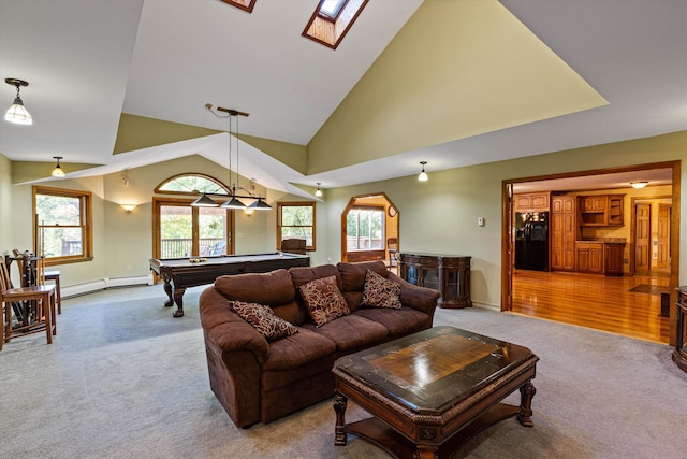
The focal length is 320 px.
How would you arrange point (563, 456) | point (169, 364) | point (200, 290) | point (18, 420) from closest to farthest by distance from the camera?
1. point (563, 456)
2. point (18, 420)
3. point (169, 364)
4. point (200, 290)

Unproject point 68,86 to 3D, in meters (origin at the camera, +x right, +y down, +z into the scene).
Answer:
(-2.20, -1.14, 2.54)

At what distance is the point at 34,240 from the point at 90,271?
128 centimetres

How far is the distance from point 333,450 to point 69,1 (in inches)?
113

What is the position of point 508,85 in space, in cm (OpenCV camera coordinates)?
(181, -158, 350)

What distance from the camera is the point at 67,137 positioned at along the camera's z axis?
3.83 m

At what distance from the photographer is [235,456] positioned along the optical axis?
1.92 m

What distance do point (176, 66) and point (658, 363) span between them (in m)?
6.43

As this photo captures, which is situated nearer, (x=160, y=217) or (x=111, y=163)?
(x=111, y=163)

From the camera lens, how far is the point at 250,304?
8.67ft

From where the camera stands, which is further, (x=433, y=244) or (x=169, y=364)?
(x=433, y=244)

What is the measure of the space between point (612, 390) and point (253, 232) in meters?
7.91

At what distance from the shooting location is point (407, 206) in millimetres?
6648

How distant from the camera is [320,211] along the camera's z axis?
29.5ft

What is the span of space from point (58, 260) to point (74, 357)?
381 cm

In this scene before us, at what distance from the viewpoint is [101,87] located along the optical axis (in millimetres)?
2598

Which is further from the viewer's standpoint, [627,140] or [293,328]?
[627,140]

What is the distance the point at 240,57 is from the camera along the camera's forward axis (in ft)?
14.2

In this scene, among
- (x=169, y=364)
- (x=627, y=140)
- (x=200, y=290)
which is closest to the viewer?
(x=169, y=364)

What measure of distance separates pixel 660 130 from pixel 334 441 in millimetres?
4574

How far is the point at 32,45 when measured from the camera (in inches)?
78.2

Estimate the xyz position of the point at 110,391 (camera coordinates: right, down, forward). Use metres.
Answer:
(-1.96, 1.36, 2.67)

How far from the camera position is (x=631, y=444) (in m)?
2.02
